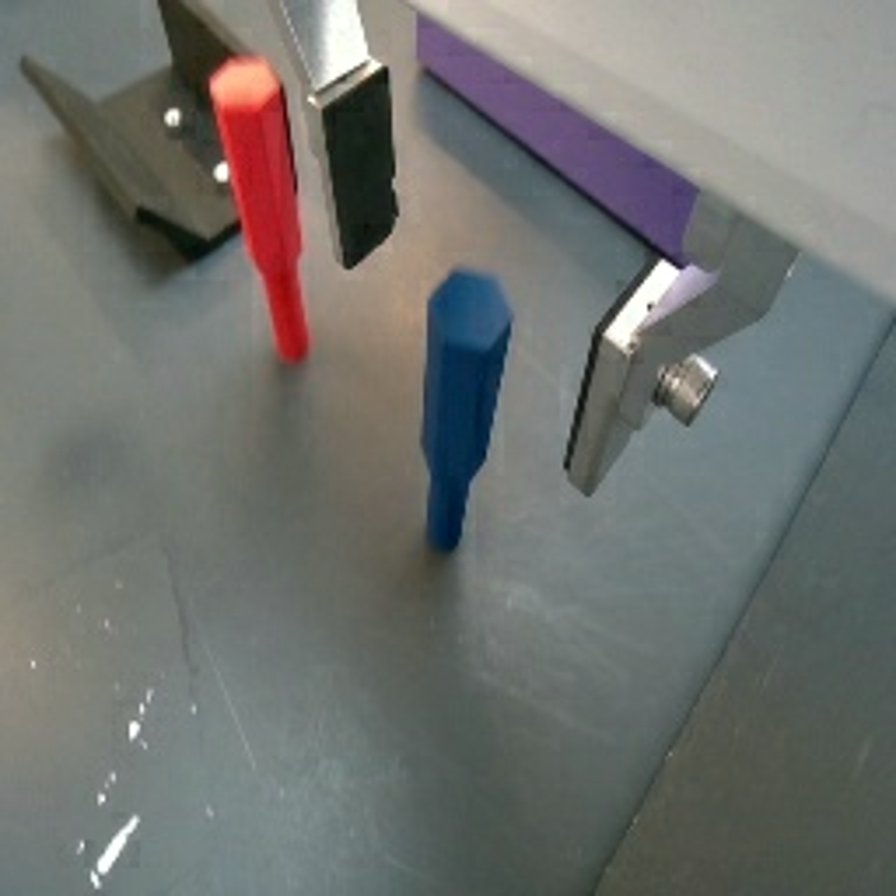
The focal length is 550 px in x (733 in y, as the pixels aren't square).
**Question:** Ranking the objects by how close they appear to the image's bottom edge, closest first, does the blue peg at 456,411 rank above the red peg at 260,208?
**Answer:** Yes

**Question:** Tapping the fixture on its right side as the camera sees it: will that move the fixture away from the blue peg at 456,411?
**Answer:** Yes

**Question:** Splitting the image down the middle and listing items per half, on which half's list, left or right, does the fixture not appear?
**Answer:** Right

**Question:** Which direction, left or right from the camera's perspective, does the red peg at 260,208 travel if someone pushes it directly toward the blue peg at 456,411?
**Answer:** Right

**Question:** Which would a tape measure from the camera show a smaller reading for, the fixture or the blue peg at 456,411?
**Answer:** The blue peg

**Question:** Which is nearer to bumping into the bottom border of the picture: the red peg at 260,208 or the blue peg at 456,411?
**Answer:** The blue peg

